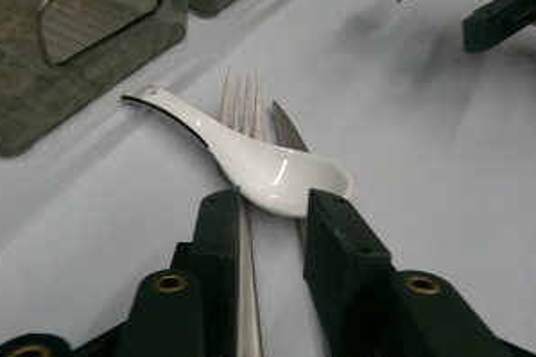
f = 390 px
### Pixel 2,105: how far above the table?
2.9 centimeters

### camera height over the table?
14.6 centimeters

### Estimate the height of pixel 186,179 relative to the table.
0.0 centimeters

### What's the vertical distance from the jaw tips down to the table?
5.4 centimeters

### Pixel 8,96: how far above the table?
3.1 centimeters

